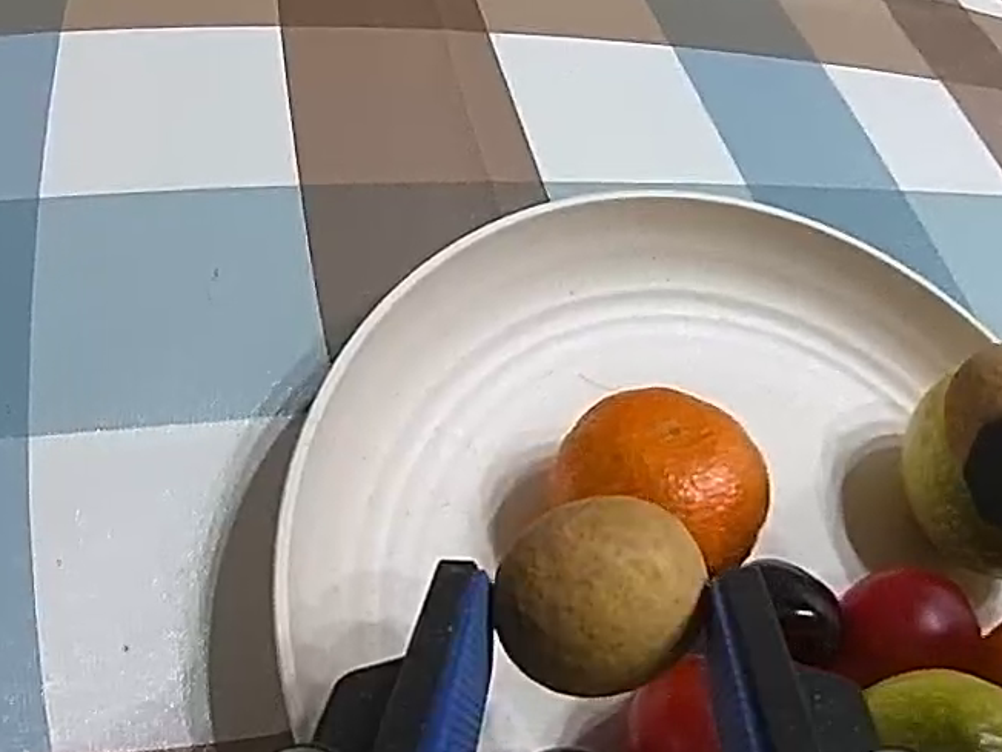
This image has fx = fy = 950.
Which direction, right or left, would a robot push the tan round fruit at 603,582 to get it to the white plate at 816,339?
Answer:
Right
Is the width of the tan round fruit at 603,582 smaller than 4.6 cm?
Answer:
Yep
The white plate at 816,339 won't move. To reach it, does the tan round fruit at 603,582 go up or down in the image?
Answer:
Up
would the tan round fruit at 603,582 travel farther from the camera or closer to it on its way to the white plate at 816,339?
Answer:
Farther
